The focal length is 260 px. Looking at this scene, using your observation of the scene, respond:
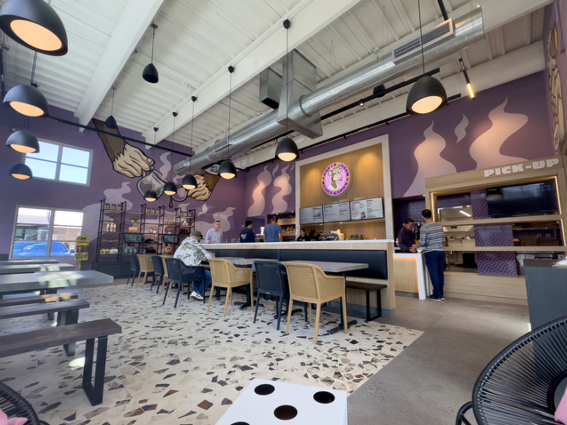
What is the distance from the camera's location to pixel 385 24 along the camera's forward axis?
4.70m

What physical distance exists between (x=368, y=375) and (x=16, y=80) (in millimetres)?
10171

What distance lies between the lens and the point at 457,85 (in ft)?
19.2

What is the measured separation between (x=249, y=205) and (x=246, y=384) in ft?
32.7

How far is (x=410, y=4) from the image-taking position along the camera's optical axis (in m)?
4.30

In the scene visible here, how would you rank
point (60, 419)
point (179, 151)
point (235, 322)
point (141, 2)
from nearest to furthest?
point (60, 419) < point (235, 322) < point (141, 2) < point (179, 151)

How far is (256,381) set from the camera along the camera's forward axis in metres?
1.12

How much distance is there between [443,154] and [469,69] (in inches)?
76.4

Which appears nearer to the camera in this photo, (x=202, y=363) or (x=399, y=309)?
(x=202, y=363)

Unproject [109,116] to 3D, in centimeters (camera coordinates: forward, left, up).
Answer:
(804, 522, 290)

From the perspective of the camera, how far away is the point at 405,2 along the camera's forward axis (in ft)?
14.0

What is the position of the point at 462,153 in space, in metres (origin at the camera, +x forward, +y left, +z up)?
(5.82, -4.19, 1.37)

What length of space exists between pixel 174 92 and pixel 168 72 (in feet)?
2.81

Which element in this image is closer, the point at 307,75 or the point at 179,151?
the point at 307,75

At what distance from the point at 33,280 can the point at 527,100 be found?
8063mm

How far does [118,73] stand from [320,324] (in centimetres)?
657

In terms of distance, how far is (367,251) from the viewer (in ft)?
12.7

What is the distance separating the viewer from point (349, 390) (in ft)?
5.97

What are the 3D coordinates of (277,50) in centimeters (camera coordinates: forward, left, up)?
(492, 9, 309)

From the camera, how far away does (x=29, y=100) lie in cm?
341

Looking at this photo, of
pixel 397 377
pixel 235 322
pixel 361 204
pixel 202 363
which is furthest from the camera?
pixel 361 204

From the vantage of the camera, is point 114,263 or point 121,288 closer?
point 121,288

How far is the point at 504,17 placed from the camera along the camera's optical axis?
12.5 feet
